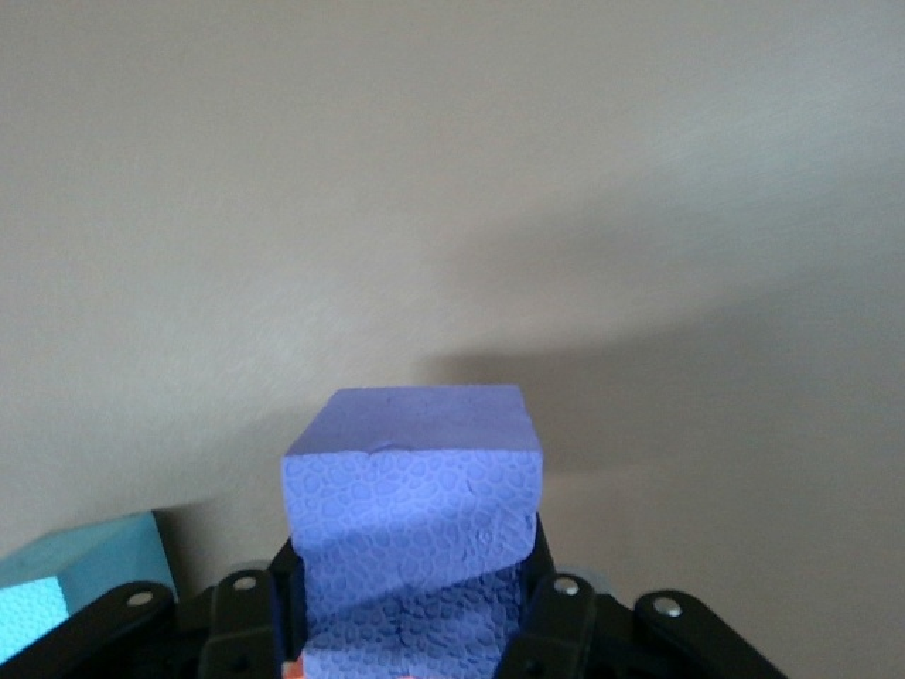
For a 4 centimeters opening, is the blue block at [413, 481] narrow enough?

No

Estimate the camera's range to the blue block at [413, 481].

12.1 centimeters

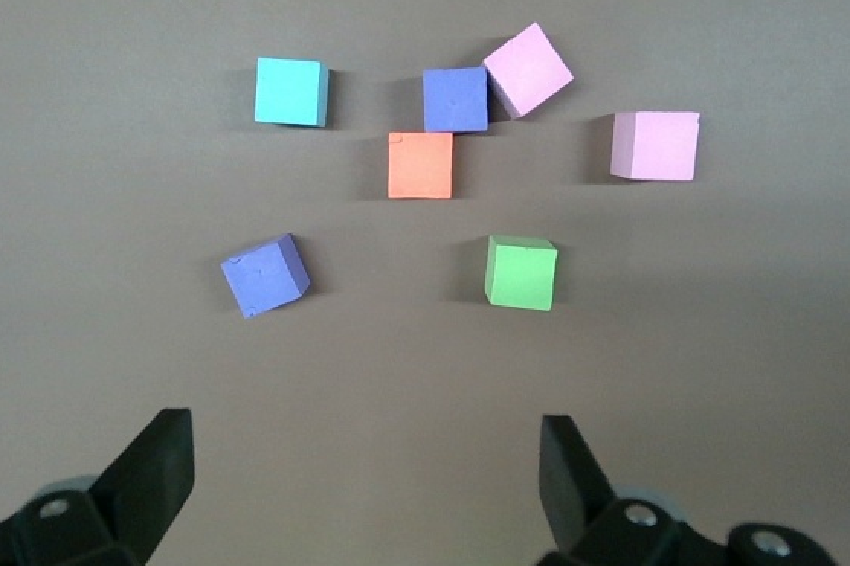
For a 10 centimeters opening, is the pink block at [527, 70] narrow enough?

Yes

Estimate the camera's range to the orange block at [421, 157].

56.0 centimeters

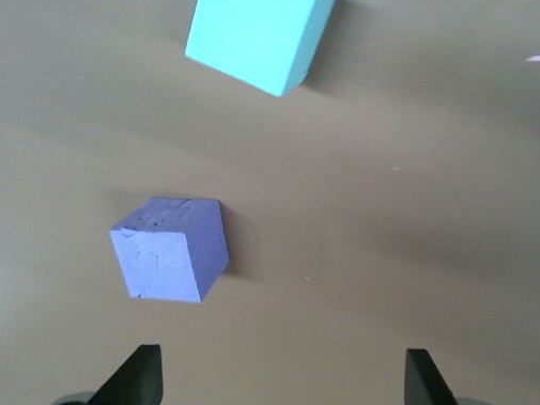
For a 7 centimeters opening, is the purple block at [170, 245] narrow enough?

No

Estimate the camera's range to the purple block at [170, 245].

29.4 centimeters

